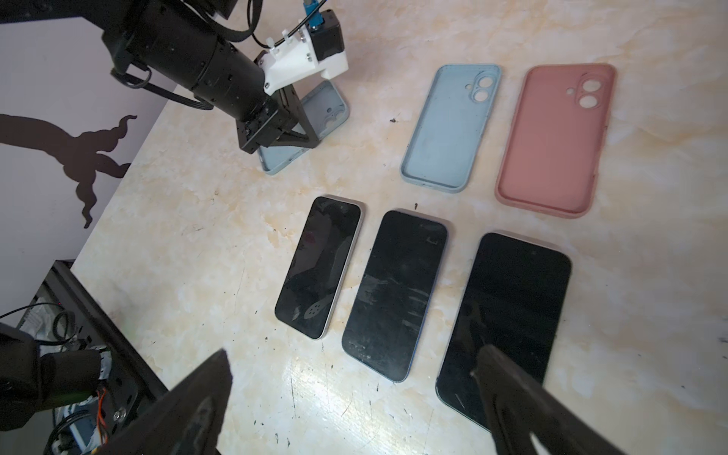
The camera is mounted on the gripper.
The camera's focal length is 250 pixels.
<question>What would a ruler say the light blue case at <438, 160> is, lengthwise?
Options: 0.15m | 0.23m | 0.35m | 0.53m</question>
<answer>0.15m</answer>
<question>If I'm looking through this camera, how far away is the light blue case at <438, 160>?
Options: 0.57m | 0.29m</question>
<answer>0.29m</answer>
<question>Judging by the image, how wide do you think the light blue case at <438, 160> is?
Options: 0.22m | 0.08m | 0.04m | 0.13m</question>
<answer>0.08m</answer>
